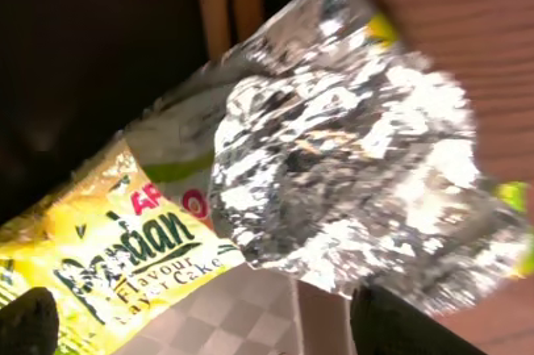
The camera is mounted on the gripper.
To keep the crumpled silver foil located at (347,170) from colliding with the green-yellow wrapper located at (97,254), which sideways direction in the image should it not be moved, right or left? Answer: Left.
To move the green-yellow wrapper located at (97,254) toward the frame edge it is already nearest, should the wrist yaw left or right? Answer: Right.
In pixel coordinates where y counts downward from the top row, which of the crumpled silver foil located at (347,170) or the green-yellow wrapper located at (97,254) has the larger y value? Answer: The green-yellow wrapper.
